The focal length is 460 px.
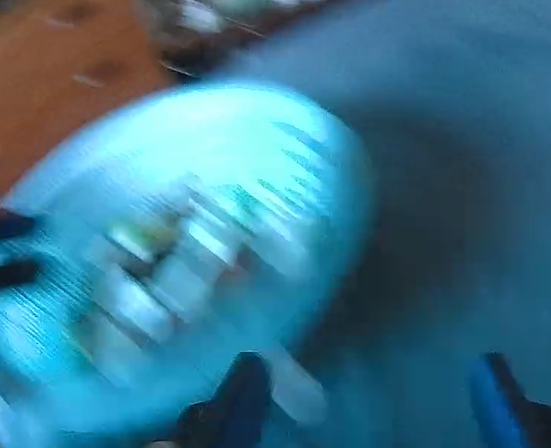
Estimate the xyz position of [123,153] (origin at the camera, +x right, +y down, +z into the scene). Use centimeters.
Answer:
(-17.4, -7.9, 50.0)

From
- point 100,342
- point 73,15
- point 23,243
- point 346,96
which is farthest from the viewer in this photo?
point 73,15

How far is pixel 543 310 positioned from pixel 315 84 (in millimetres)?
483

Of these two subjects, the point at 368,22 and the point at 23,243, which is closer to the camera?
the point at 23,243

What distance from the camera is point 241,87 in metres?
0.459

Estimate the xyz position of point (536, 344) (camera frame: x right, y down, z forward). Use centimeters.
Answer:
(18.4, 8.7, 28.4)

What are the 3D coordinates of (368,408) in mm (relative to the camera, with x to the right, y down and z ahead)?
(61, 127, 295)

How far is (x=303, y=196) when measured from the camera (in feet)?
1.381

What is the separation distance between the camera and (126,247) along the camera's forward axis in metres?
0.459

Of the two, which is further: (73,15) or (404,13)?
(73,15)

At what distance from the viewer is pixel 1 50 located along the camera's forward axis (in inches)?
39.60

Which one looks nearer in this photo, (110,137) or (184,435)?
(184,435)

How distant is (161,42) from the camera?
1.369 m

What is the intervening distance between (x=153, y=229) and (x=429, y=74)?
423mm

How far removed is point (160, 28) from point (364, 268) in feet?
4.290

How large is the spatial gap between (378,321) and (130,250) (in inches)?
10.14

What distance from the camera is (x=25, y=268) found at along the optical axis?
0.670ft

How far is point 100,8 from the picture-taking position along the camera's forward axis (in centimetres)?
113.2

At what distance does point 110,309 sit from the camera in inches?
15.69

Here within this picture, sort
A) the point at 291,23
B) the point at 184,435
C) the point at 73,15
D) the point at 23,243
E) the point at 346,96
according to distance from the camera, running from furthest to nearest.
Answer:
the point at 291,23, the point at 73,15, the point at 346,96, the point at 23,243, the point at 184,435

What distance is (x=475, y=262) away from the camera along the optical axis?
0.353 metres

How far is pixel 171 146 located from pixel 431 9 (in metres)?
0.593

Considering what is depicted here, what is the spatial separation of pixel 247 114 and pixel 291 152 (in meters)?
0.070
